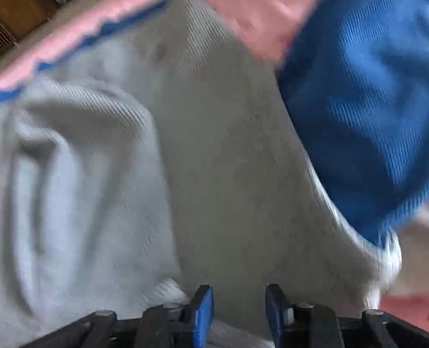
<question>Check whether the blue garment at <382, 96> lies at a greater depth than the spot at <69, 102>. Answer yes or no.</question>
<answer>no</answer>
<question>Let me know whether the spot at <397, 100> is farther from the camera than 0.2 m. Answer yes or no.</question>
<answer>no</answer>
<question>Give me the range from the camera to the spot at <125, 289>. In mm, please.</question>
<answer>approx. 184 mm</answer>
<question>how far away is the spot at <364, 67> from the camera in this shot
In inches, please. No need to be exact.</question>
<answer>approx. 6 in</answer>
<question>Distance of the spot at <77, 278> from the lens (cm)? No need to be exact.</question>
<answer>approx. 20 cm</answer>
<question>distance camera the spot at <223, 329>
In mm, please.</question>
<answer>approx. 146 mm</answer>
